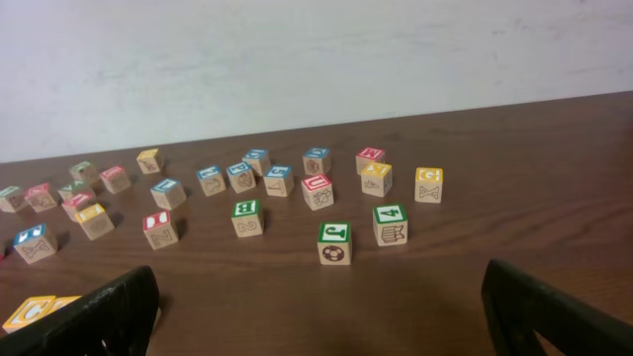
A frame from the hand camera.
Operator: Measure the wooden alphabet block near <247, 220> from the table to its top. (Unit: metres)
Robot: 0.03 metres.
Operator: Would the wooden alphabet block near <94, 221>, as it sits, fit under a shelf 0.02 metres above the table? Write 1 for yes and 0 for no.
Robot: 0
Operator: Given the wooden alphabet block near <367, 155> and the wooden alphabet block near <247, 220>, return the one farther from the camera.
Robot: The wooden alphabet block near <367, 155>.
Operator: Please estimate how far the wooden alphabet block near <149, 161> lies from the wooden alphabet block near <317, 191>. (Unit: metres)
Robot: 0.32 metres.
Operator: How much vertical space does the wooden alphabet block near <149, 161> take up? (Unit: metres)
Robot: 0.03 metres.
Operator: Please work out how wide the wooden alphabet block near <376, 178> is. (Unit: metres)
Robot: 0.04 metres.
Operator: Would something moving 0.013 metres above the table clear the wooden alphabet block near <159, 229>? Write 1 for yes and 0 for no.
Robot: 0
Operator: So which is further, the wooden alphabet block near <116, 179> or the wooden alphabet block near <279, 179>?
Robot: The wooden alphabet block near <116, 179>.
